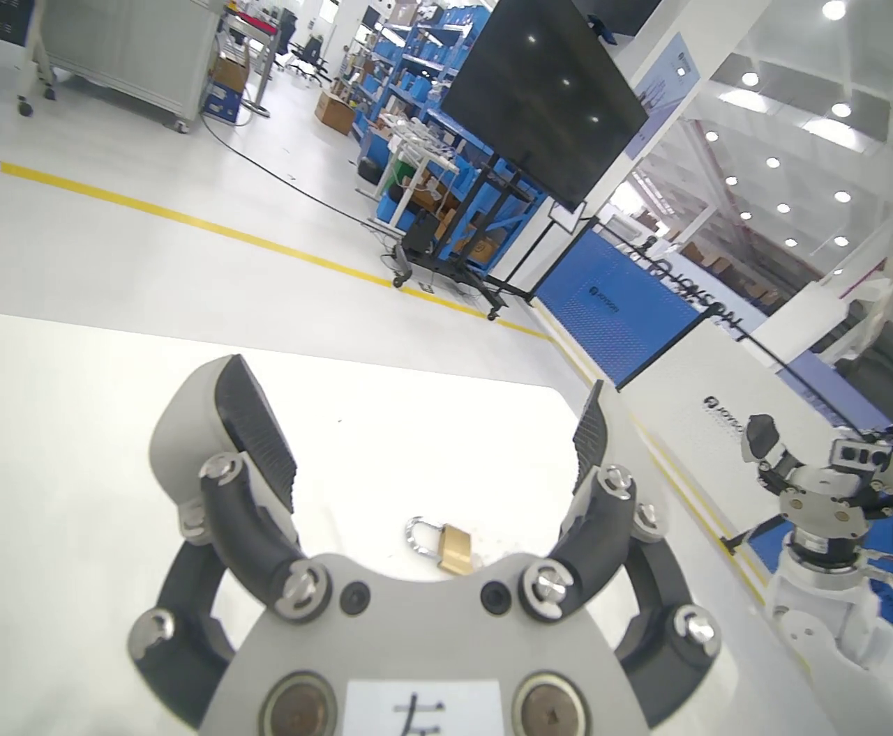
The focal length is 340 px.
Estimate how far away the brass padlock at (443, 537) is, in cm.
33.1
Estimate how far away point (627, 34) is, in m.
2.407
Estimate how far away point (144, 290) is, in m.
1.175
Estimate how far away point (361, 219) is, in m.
2.854
